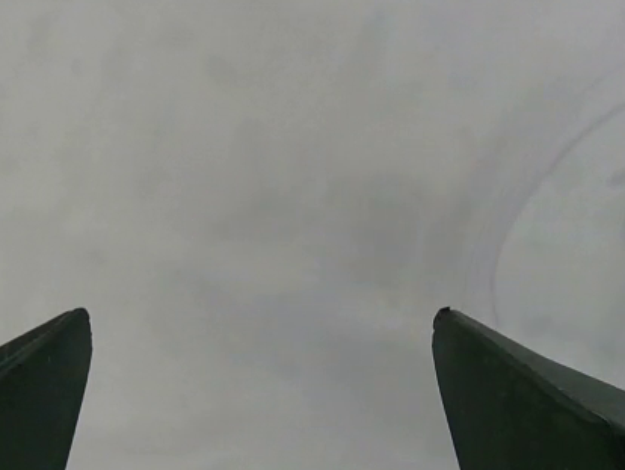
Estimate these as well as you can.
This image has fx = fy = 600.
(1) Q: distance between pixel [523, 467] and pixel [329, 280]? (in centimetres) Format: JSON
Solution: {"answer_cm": 16.9}
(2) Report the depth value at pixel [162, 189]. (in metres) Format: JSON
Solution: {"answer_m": 0.270}
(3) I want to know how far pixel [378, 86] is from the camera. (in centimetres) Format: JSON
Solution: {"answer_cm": 25.4}
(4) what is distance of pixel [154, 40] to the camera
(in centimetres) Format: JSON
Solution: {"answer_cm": 26.2}
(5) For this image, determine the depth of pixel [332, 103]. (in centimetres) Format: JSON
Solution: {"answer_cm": 25.7}
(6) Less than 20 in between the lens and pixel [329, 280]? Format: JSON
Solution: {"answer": true}
